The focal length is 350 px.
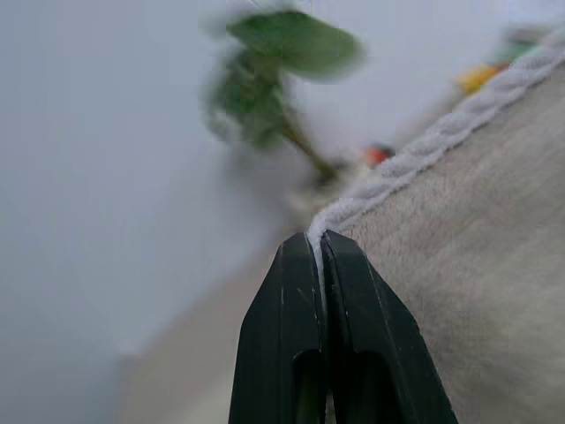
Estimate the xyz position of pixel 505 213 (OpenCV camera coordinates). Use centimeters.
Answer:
(6.3, 0.0, 9.8)

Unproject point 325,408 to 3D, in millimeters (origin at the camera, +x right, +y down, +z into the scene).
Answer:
(8, 37, 65)

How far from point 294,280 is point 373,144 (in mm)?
502

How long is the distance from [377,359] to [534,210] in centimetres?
7.4

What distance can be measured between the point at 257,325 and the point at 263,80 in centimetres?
30.7

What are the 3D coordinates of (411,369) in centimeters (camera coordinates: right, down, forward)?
(2.2, 2.7, 5.9)

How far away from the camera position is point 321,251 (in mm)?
87

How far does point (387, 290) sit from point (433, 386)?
0.020 metres

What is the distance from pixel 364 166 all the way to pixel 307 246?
0.363m

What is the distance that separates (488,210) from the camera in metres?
0.099

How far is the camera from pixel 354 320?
64mm

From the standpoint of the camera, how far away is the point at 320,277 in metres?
0.083

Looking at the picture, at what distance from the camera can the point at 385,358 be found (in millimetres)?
60

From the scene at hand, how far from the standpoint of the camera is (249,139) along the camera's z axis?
350 millimetres

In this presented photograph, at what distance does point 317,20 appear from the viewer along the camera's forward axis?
0.332m

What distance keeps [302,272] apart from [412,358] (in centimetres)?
2.9

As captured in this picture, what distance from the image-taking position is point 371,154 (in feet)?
1.695

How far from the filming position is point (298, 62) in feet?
1.018
